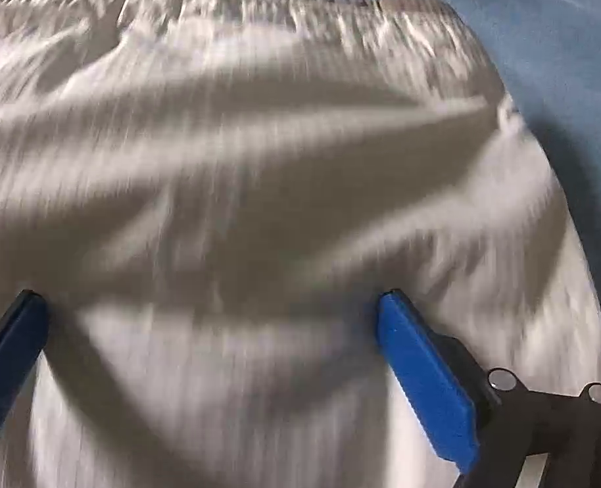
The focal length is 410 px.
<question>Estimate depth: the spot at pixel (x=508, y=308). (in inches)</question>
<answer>5.1in</answer>
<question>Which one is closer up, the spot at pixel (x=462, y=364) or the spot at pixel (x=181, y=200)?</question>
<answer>The spot at pixel (x=462, y=364)</answer>
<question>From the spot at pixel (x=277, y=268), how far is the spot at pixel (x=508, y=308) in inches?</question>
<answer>3.3in</answer>
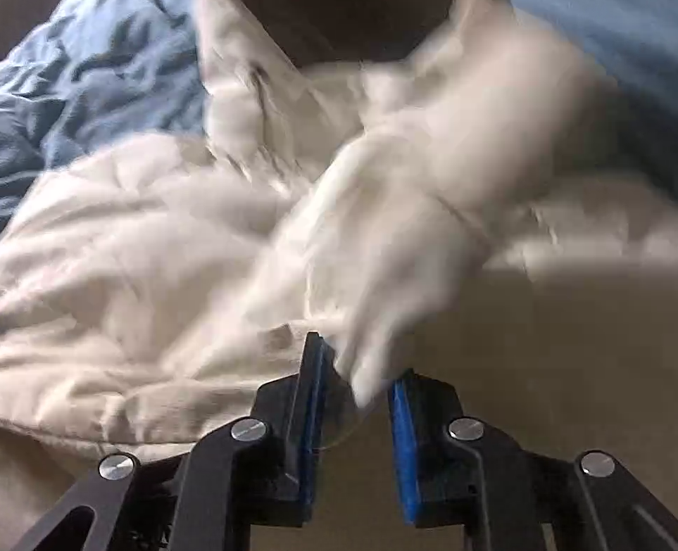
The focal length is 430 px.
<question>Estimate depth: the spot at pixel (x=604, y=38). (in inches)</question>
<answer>13.4in</answer>
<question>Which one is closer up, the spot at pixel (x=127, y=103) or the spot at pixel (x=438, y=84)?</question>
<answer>The spot at pixel (x=438, y=84)</answer>
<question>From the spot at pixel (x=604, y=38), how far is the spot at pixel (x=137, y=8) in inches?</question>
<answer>25.5in</answer>
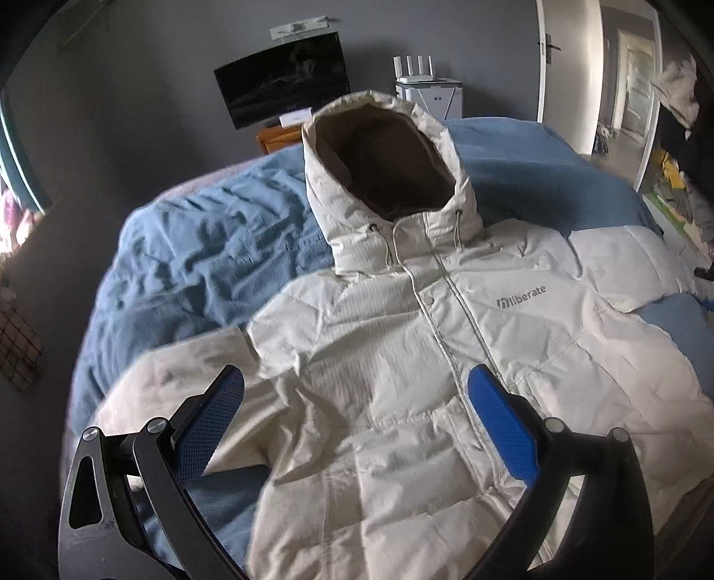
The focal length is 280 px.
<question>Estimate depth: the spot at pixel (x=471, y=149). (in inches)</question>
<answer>23.2in</answer>
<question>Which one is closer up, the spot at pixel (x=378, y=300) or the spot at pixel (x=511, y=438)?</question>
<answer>The spot at pixel (x=511, y=438)</answer>
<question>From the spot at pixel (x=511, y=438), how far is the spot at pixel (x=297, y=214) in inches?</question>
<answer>22.2in</answer>
